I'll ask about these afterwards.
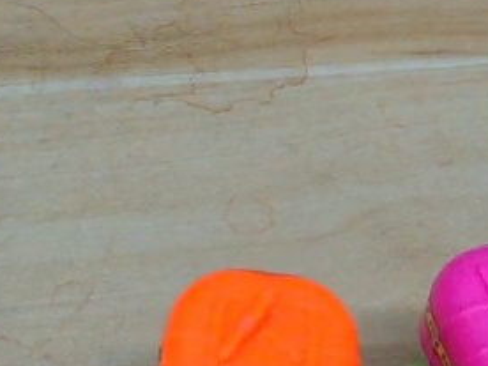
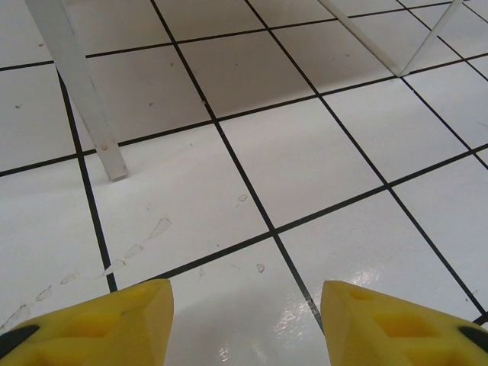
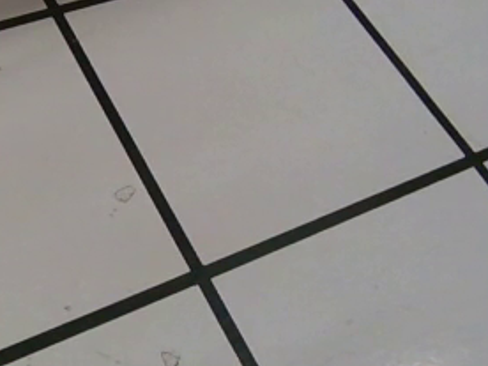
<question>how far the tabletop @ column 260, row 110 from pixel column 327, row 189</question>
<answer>approx. 0.033 meters</answer>
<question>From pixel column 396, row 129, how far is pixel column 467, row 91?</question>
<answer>approx. 0.034 meters</answer>
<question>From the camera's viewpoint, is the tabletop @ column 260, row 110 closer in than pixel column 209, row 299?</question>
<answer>no</answer>
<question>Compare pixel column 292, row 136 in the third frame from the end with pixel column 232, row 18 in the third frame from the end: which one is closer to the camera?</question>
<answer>pixel column 292, row 136 in the third frame from the end</answer>
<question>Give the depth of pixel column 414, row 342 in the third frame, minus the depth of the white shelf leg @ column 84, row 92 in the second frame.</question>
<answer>0.061 meters</answer>
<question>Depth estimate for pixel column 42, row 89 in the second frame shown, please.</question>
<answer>approx. 0.229 meters</answer>
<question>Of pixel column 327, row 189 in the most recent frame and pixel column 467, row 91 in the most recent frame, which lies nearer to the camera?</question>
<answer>pixel column 327, row 189 in the most recent frame</answer>
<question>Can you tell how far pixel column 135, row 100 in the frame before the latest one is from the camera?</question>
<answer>approx. 0.237 meters</answer>
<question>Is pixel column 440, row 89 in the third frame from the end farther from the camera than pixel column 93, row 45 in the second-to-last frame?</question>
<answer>no</answer>
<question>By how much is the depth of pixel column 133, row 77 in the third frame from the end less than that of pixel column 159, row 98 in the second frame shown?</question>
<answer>0.079 meters</answer>
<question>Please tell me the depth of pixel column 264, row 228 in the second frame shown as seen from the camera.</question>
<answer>approx. 0.196 meters</answer>
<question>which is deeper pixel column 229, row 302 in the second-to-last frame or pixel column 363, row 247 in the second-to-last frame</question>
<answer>pixel column 363, row 247 in the second-to-last frame</answer>
